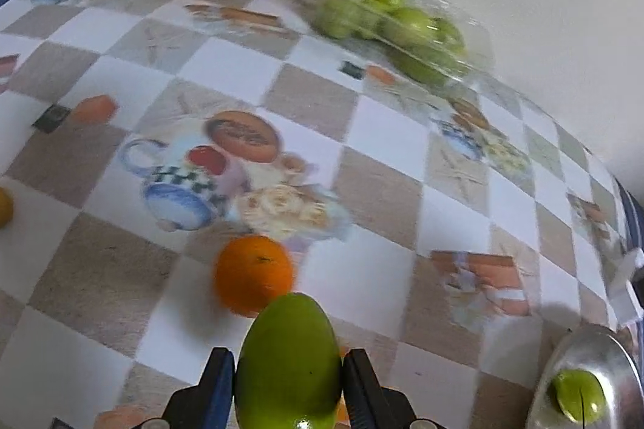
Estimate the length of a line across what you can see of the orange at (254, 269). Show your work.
Real size ≈ 3.8 cm
Edges: (218, 295), (284, 249)
Size in pixels = √((284 - 218)² + (295 - 249)²) = 80 px
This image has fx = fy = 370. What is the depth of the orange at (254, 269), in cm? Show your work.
Depth = focal length · real size / size in pixels = 370 · 3.8 / 80 = 17.6 cm
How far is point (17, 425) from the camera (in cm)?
13.6
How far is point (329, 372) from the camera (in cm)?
11.3
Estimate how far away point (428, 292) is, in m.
0.23
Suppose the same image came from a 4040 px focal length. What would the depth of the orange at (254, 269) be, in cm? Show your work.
Depth = focal length · real size / size in pixels = 4040 · 3.8 / 80 = 191.9 cm
